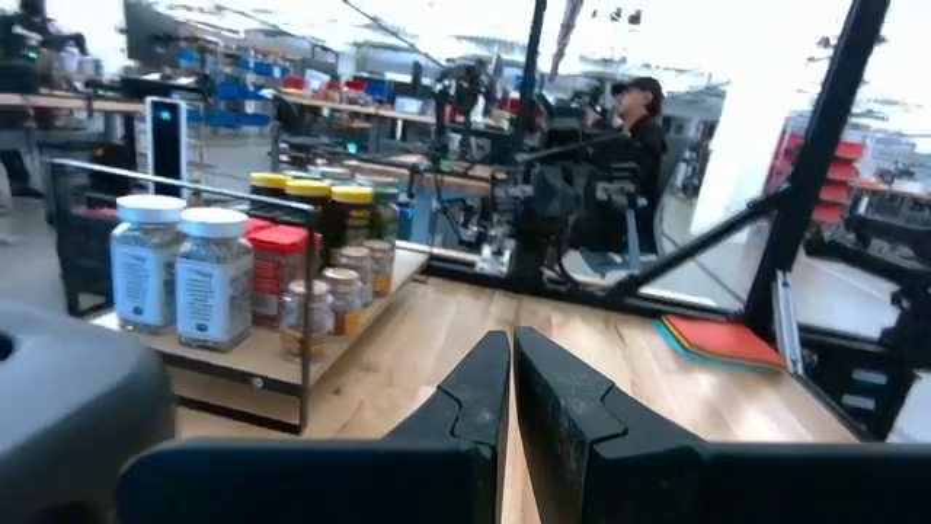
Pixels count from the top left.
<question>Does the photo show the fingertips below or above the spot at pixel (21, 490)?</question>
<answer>Above.</answer>
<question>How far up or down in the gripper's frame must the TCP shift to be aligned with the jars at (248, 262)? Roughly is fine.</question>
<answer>7 cm down.</answer>
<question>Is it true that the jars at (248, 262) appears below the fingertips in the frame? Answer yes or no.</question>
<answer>No.</answer>
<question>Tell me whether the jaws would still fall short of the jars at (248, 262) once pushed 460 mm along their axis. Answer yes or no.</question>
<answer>No.</answer>
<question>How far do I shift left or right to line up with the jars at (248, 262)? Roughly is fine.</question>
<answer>19 cm to the left.</answer>
